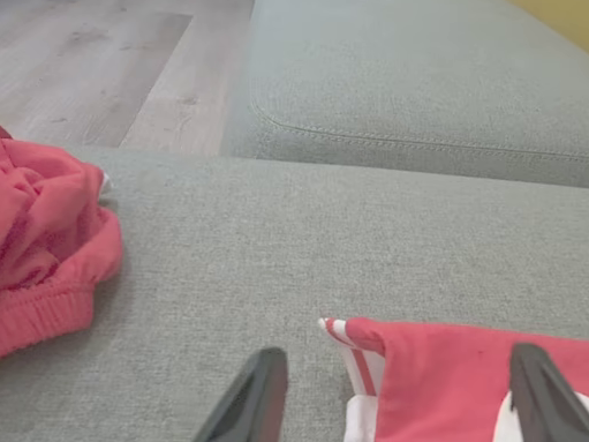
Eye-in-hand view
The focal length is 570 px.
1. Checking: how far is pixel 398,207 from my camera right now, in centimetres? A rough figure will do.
34 centimetres
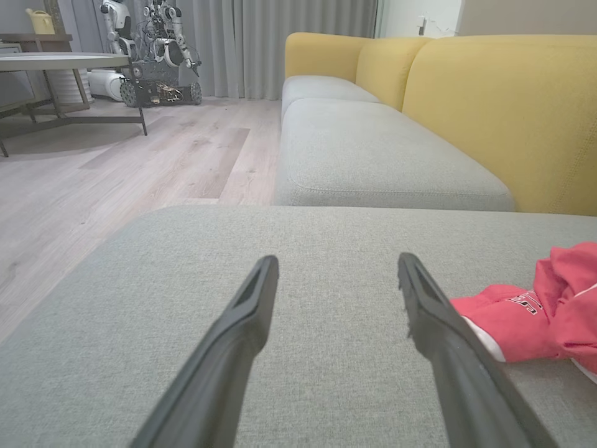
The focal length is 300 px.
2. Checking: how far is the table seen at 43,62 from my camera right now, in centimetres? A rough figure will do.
163 centimetres
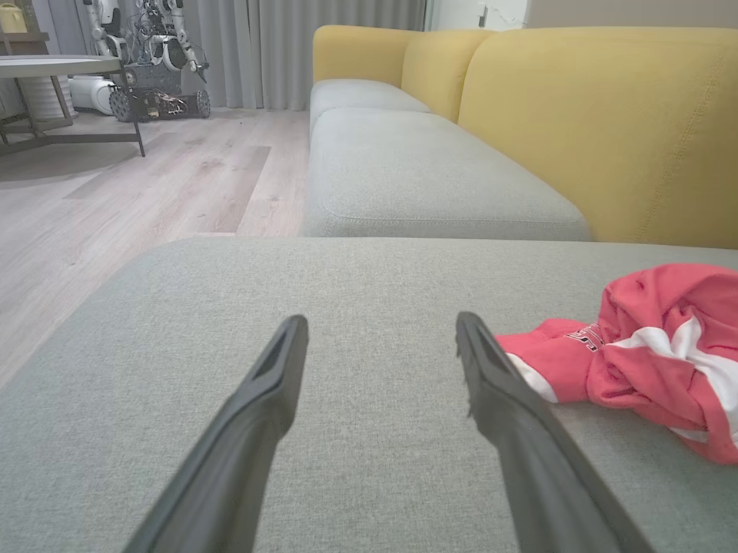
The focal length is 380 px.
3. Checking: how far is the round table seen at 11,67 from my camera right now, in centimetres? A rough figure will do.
150 centimetres
